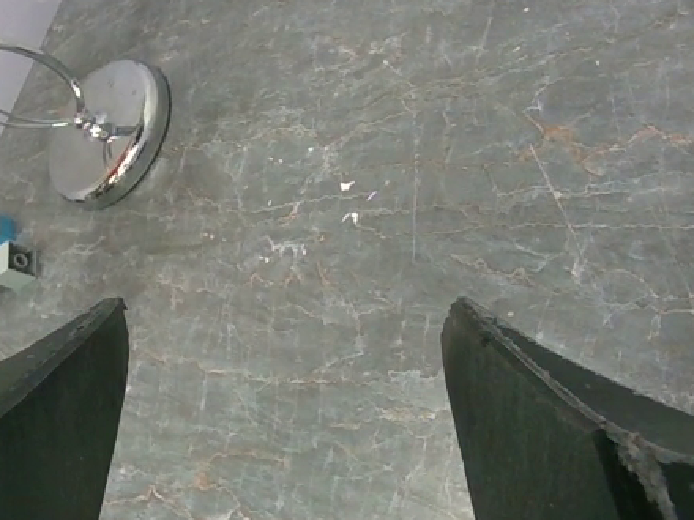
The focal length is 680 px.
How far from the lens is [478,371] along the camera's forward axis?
12.3 centimetres

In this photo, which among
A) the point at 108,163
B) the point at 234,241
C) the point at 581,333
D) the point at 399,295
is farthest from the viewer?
the point at 108,163

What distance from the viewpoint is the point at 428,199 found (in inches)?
16.33

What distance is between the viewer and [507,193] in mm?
388

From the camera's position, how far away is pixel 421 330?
39.2 centimetres

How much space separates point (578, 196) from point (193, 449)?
288 mm

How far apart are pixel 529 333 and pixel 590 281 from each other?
4.0 centimetres

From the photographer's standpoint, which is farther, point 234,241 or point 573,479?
point 234,241

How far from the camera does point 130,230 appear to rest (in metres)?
0.559

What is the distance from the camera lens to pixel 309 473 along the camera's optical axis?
40.2 centimetres

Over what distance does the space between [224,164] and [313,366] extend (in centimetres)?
18.5

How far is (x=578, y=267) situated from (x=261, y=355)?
20.4 centimetres

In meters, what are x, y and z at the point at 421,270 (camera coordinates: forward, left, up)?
(0.403, -0.043, -0.006)

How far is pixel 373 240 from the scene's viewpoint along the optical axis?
42.7 cm

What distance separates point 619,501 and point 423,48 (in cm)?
41.4

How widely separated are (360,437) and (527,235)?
0.146 meters

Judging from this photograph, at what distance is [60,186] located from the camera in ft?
1.969

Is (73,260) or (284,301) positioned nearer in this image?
(284,301)

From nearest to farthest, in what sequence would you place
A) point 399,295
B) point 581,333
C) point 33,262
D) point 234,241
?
1. point 581,333
2. point 399,295
3. point 234,241
4. point 33,262

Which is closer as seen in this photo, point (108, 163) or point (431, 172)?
point (431, 172)

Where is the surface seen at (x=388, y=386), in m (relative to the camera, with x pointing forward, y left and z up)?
(0.392, -0.023, -0.071)

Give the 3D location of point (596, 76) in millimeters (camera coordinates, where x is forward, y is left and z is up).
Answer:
(381, -136, 101)

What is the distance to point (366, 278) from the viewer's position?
42.1 centimetres
